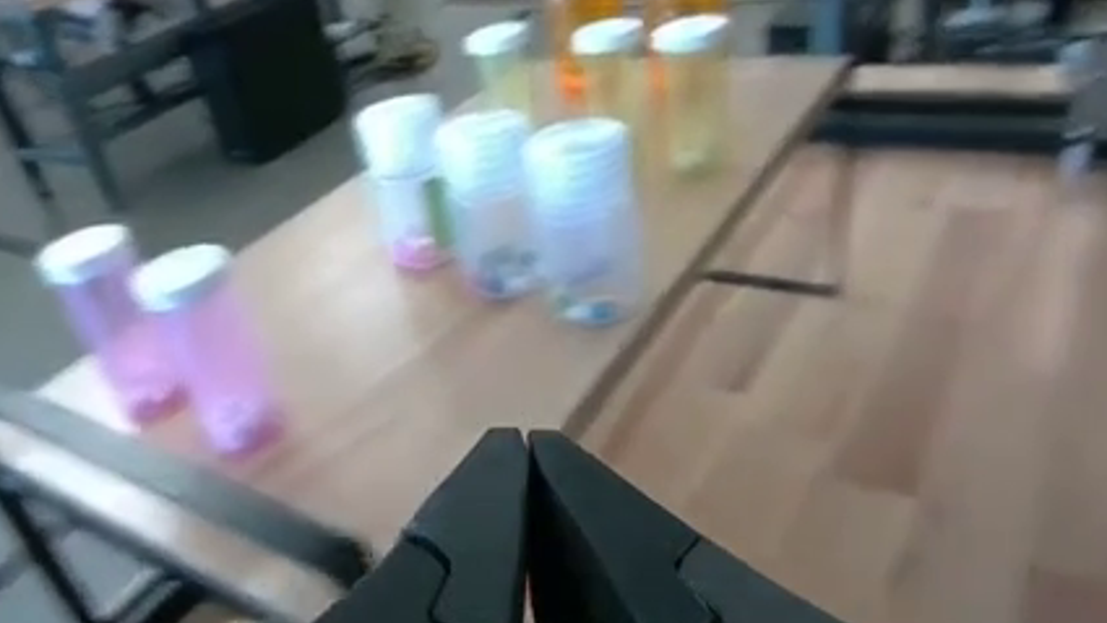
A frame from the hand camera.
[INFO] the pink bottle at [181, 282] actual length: 64 mm
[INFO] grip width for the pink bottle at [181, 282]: 23 mm
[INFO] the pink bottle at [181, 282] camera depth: 231 mm
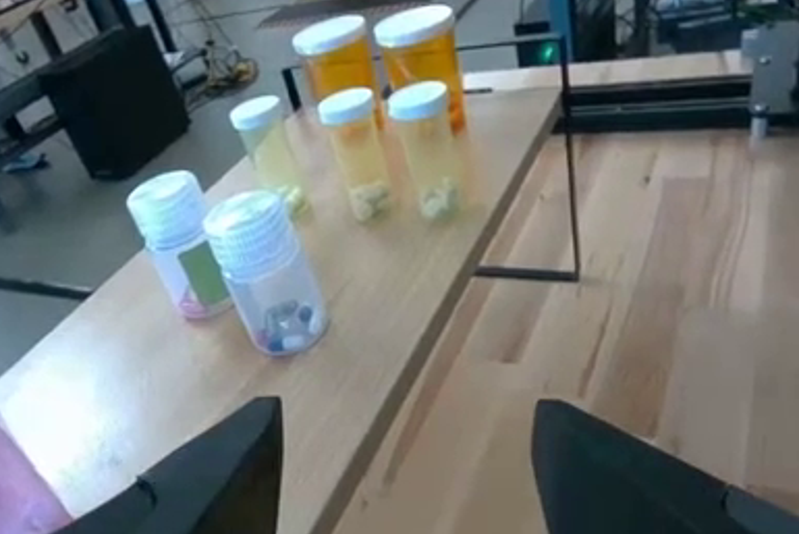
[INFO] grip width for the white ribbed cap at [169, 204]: 31 mm
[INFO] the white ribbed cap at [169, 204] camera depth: 283 mm
